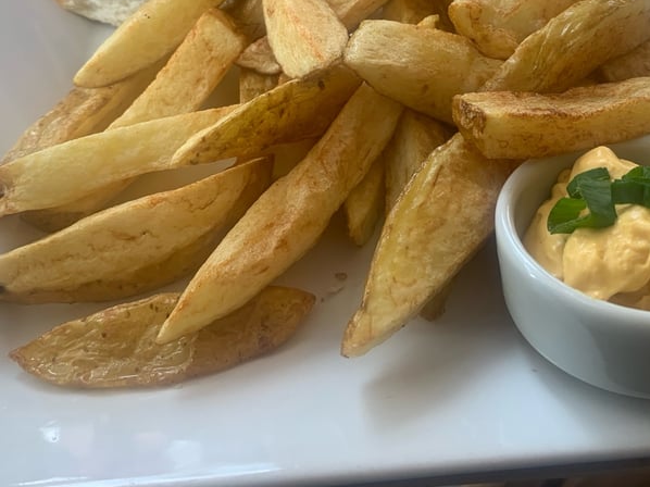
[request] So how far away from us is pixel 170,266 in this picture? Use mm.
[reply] 330
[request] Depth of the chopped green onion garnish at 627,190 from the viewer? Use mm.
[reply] 285
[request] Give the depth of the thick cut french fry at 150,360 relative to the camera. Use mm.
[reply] 312
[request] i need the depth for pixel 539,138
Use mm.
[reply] 301
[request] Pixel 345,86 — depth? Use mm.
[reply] 332
